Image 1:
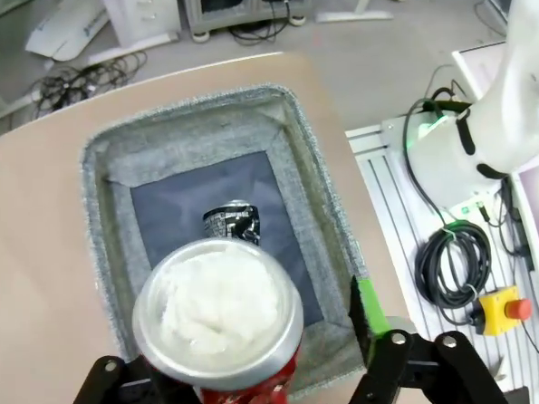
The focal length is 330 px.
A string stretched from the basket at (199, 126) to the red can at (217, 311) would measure 0.288 meters.
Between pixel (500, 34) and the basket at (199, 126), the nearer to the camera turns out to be the basket at (199, 126).
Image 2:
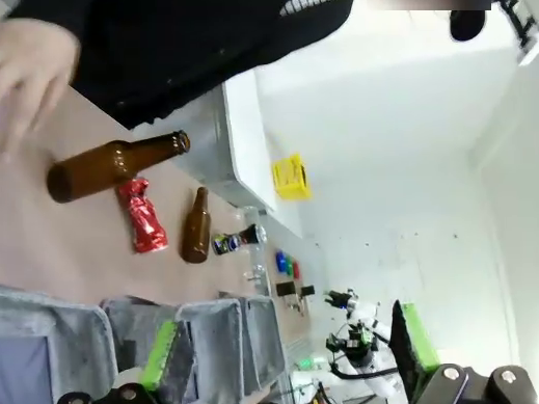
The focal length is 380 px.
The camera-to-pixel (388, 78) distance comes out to 2.212 meters.
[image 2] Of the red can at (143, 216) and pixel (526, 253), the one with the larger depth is pixel (526, 253).
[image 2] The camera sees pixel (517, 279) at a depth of 2.820 meters.
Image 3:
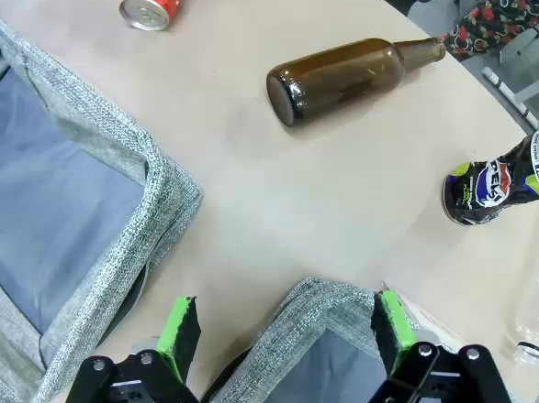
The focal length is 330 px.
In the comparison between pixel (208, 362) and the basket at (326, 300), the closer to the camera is the basket at (326, 300).
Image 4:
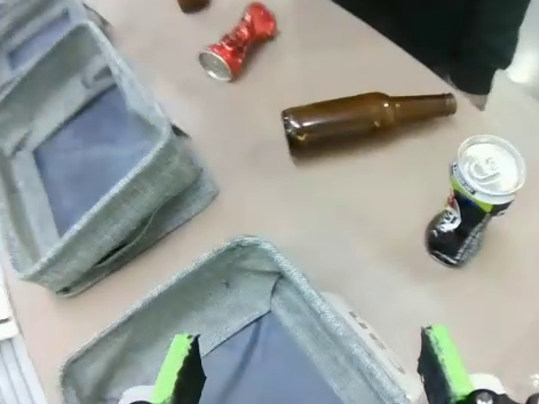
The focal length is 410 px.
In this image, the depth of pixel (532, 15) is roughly 1.839 meters.
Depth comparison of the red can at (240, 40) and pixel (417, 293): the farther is the red can at (240, 40).
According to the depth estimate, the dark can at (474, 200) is 0.272 meters from the camera.
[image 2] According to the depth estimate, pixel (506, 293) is 3.041 meters from the camera.
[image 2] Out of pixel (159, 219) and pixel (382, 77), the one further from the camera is pixel (382, 77).
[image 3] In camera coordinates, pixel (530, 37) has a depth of 1.568 meters.
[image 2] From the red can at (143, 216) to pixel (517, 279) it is 3.353 meters.
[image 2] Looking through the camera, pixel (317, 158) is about 3.283 meters away.
